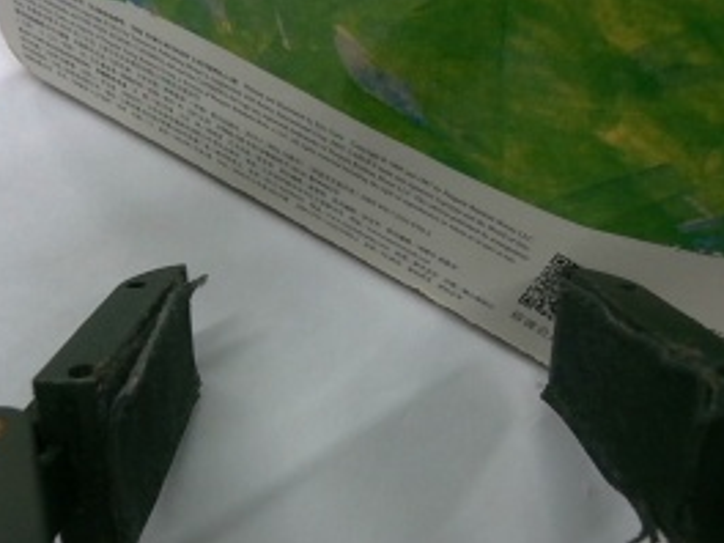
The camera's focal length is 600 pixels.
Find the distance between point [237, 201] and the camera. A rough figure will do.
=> about 13 cm
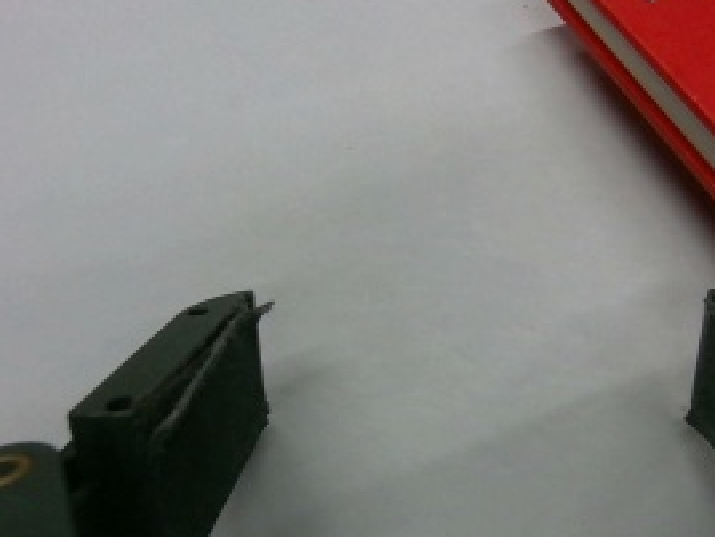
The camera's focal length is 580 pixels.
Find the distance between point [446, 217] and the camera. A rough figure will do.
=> about 13 cm
